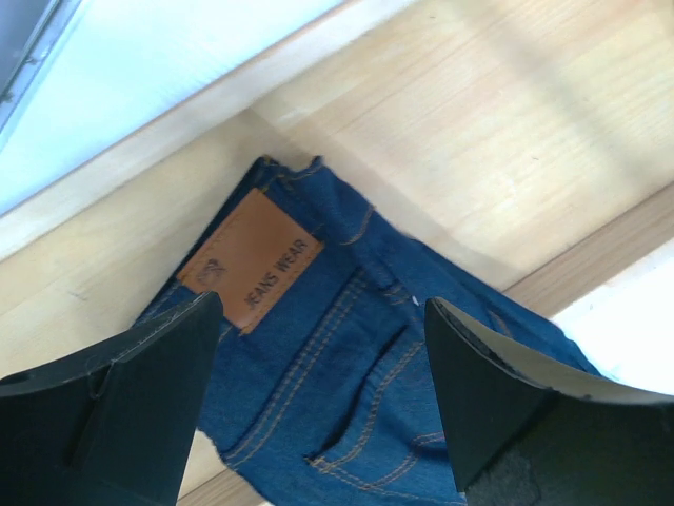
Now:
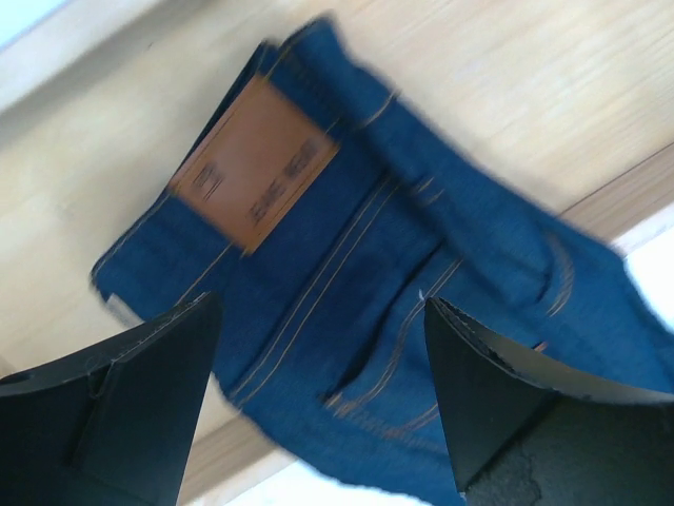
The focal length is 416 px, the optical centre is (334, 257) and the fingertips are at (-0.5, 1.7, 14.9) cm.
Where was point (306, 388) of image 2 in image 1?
[294, 451]
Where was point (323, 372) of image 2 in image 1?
[309, 438]
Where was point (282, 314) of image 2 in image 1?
[274, 388]
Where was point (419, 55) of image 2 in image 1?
[390, 163]
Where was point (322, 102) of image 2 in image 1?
[309, 211]
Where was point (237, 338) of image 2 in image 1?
[235, 410]
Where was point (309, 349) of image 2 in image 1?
[296, 418]
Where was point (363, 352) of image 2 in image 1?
[343, 419]
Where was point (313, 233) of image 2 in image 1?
[300, 317]
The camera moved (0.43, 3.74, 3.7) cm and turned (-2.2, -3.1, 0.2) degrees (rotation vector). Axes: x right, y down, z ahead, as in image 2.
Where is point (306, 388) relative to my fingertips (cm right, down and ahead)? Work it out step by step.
Same point in image 1: (294, 451)
Lens distortion: small
Corrected for the turn = (294, 451) rotated by (2.2, 3.1, -0.2) degrees = (318, 431)
Shift in y = 431 - 388 = 43 px
Pixels from centre = 431 - 257 = 174 px
Depth = (focal length * move down - pixels from centre * move ahead) / shift = (416 * 3.74 - 174 * 3.7) / 43 = (1555.84 - 643.8) / 43 = 912.04 / 43 = 21.2 cm
Right of the camera = (x - centre x) * depth / focal length = (306 - 334) * 21.2 / 416 = -1.4 cm
Down from the camera = (y - centre y) * depth / focal length = (388 - 257) * 21.2 / 416 = 6.7 cm
Offset = (right, down, depth) - fingertips = (-1.4, 6.7, 21.2) - (-0.5, 1.7, 14.9) = (-0.9, 5.0, 6.3) cm
If I closed now, would that point be between the fingertips? no
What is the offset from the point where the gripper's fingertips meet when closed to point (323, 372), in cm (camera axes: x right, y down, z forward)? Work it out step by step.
Same point in image 1: (309, 438)
Lens distortion: small
Corrected for the turn = (309, 438) rotated by (2.2, 3.1, -0.2) degrees = (332, 419)
Shift in y = 419 - 372 = 47 px
Pixels from centre = 419 - 257 = 162 px
Depth = (focal length * move down - pixels from centre * move ahead) / shift = (416 * 3.74 - 162 * 3.7) / 47 = (1555.84 - 599.4) / 47 = 956.44 / 47 = 20.3 cm
Right of the camera = (x - centre x) * depth / focal length = (323 - 334) * 20.3 / 416 = -0.5 cm
Down from the camera = (y - centre y) * depth / focal length = (372 - 257) * 20.3 / 416 = 5.6 cm
Offset = (right, down, depth) - fingertips = (-0.5, 5.6, 20.3) - (-0.5, 1.7, 14.9) = (0.0, 3.9, 5.4) cm
If I closed now, would that point be between the fingertips? no
